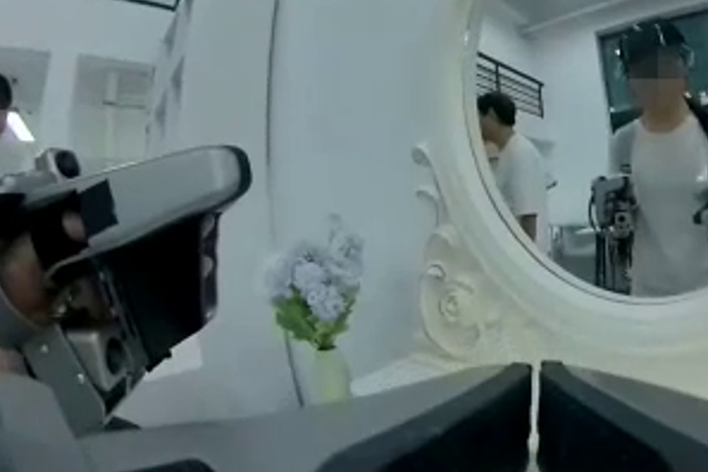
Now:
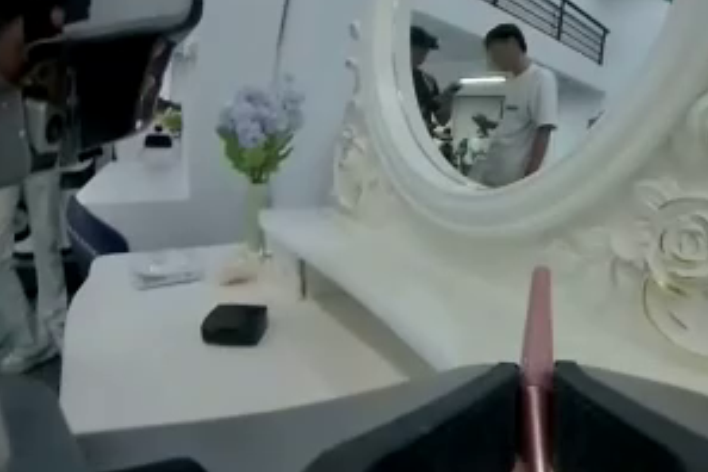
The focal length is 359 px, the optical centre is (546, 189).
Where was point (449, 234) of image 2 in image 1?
[638, 358]
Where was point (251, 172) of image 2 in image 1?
[320, 340]
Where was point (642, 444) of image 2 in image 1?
on the gripper
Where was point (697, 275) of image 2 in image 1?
out of view
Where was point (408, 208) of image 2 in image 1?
[569, 342]
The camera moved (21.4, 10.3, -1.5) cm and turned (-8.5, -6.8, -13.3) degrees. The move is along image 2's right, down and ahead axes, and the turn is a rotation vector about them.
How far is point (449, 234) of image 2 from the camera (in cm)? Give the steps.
Same point in image 1: (638, 358)
Lens distortion: too large to triangulate
Depth by eye ≈ 39.3 cm
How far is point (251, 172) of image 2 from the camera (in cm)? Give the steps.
Same point in image 1: (320, 340)
Lens distortion: too large to triangulate
Depth by eye ≈ 53.0 cm
